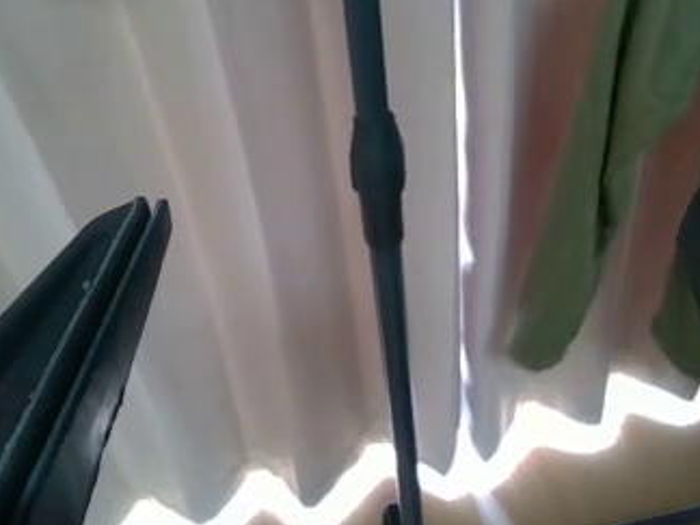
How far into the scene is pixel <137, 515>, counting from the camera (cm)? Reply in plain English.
From where the picture was taken, pixel <137, 515> is about 103.6 cm away.

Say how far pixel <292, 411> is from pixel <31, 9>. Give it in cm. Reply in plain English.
Straight-line distance, pixel <292, 411> to pixel <31, 9>: 55.4 cm.

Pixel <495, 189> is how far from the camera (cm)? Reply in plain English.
The distance between the camera and pixel <495, 189> comes out to 67.6 cm.

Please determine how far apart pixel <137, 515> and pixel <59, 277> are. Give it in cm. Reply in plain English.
Taking depth into account, pixel <137, 515> and pixel <59, 277> are 98.8 cm apart.

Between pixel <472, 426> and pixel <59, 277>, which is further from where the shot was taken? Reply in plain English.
Comparing how far pixel <59, 277> and pixel <472, 426> are from the camera, the farther is pixel <472, 426>.

